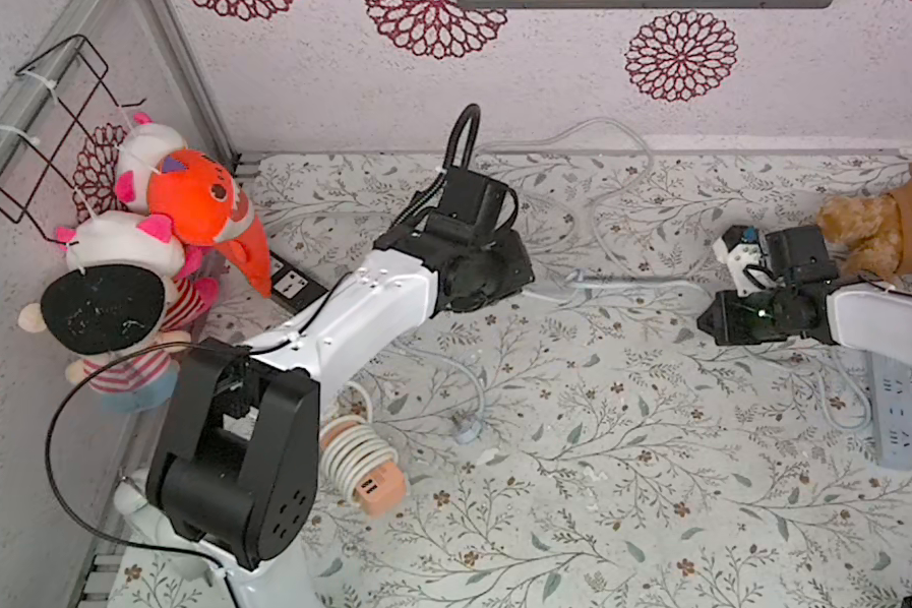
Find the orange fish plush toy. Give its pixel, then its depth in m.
(200, 202), 0.906 m
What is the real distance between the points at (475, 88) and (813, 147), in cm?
57.8
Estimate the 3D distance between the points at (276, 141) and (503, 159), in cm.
38.8
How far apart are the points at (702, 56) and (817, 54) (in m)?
0.176
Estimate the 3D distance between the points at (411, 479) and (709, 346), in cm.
42.1
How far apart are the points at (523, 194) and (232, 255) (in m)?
0.433
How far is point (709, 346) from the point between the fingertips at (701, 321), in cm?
3.8
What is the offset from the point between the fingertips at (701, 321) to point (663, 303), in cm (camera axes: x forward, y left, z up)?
5.1, 4.3, 1.9
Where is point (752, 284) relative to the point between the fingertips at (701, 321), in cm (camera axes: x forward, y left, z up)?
-8.6, -4.6, 5.7
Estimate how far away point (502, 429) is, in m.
0.940
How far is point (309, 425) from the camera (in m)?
0.490
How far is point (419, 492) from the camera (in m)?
0.888
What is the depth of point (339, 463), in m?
0.849
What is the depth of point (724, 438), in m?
0.933
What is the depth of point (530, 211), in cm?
116.8
